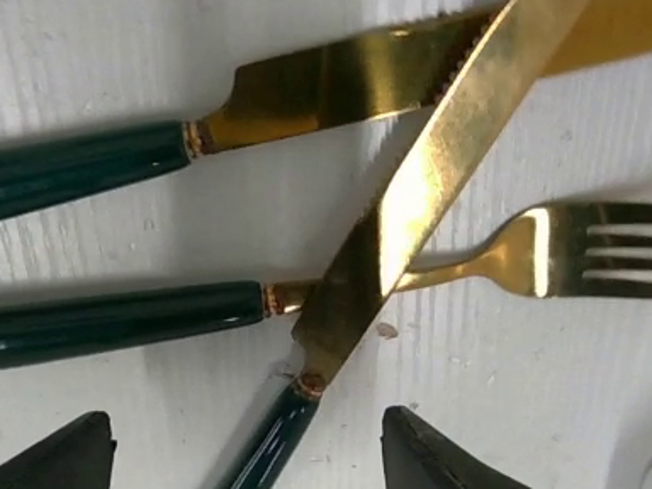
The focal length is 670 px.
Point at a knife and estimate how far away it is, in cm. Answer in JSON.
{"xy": [525, 34], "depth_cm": 12.8}
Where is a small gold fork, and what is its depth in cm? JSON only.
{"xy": [566, 247], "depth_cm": 15.0}
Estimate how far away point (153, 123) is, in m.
0.14
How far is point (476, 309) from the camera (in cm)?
16.2
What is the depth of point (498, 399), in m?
0.18
